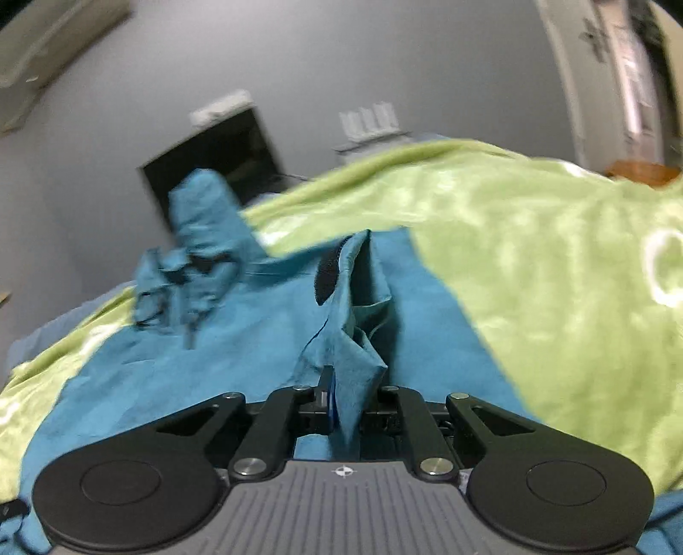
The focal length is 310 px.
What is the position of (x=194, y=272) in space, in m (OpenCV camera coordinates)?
(-0.234, -0.038, 0.453)

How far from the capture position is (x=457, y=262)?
30.9cm

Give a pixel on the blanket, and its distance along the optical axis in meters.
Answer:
(533,265), 0.245 meters

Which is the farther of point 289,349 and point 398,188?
point 398,188

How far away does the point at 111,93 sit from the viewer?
1.369 metres

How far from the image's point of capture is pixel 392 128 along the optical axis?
1.691 meters

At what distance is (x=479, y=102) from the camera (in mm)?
1620

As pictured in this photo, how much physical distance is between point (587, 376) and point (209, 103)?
2.099m

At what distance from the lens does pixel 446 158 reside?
0.570m

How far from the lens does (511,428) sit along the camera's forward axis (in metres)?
0.071

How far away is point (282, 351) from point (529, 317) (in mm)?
213

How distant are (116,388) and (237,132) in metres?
1.605

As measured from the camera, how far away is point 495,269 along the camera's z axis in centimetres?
27.3

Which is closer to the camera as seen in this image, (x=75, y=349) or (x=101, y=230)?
(x=75, y=349)

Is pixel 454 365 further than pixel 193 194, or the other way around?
pixel 193 194

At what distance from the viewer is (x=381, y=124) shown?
1678mm

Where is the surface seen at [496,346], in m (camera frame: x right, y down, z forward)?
(0.105, 0.034, 0.196)

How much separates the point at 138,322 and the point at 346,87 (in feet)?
5.726
